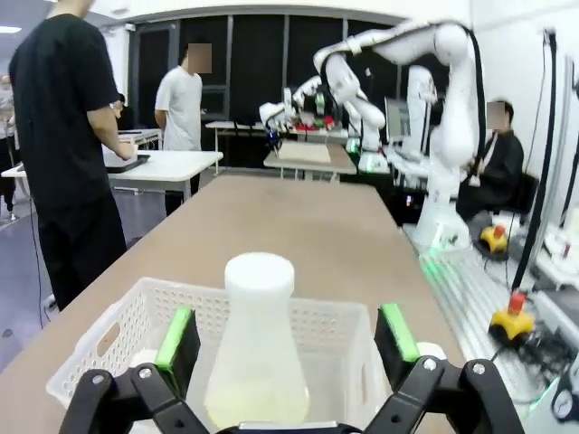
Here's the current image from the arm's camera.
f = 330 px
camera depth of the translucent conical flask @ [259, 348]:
0.24m
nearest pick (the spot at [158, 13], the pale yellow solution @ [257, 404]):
The pale yellow solution @ [257, 404]
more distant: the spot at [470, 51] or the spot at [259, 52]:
The spot at [259, 52]
